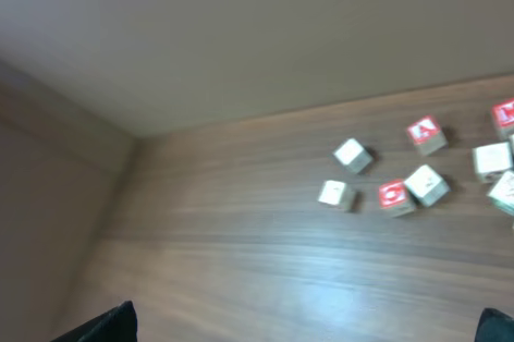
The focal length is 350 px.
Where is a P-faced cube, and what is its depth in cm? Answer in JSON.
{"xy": [398, 205], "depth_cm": 40.6}
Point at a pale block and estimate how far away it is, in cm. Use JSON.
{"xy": [426, 184], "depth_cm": 39.1}
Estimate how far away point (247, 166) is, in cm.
62.8
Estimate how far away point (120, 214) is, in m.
0.83
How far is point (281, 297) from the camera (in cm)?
47.4
